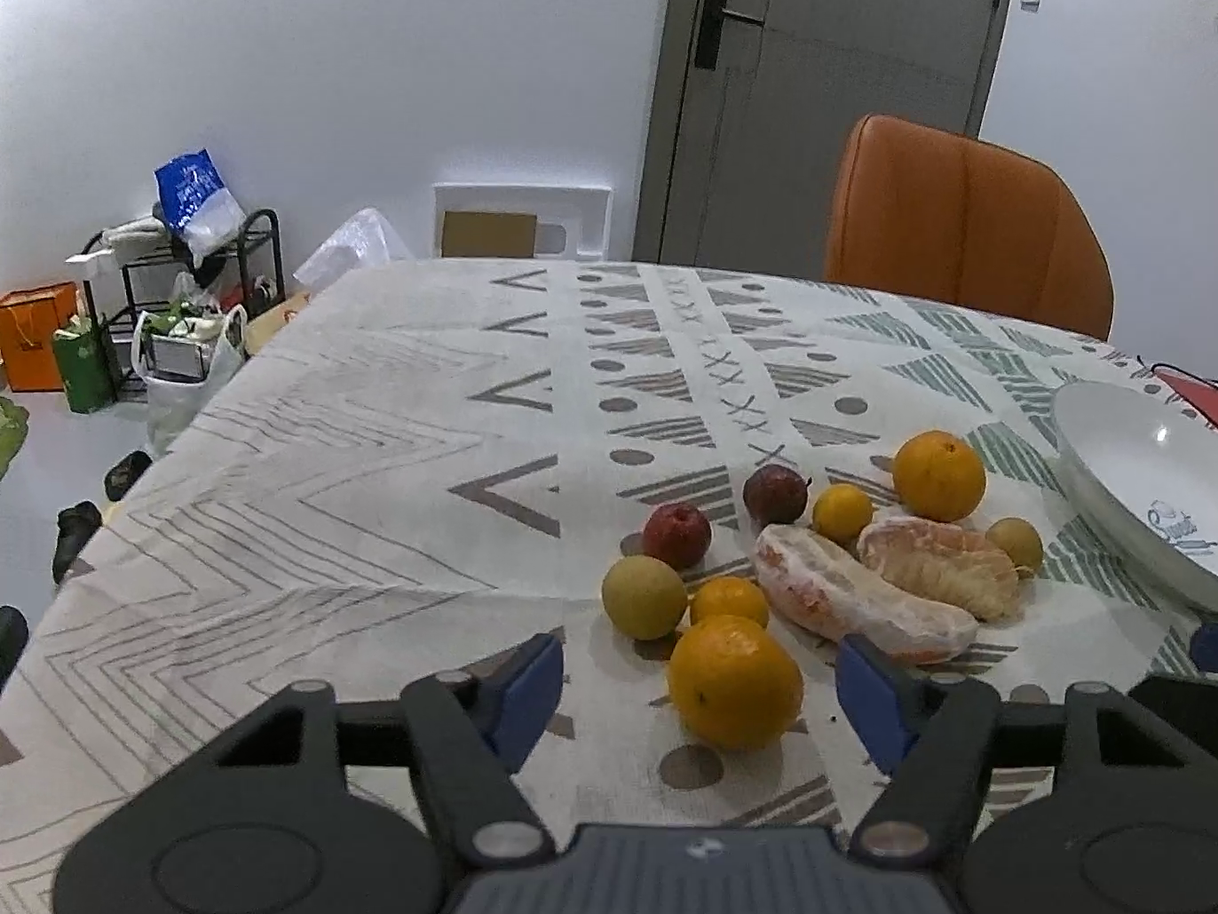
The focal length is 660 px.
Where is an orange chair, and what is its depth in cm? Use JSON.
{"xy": [967, 227], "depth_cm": 78.1}
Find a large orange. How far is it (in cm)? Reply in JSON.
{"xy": [734, 679], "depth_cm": 16.7}
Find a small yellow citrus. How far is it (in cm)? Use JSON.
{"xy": [843, 513], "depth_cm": 25.4}
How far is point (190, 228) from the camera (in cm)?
116.6
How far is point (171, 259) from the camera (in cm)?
126.6
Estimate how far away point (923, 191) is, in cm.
72.7
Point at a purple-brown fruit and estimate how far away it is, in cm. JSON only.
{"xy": [777, 496], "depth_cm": 25.3}
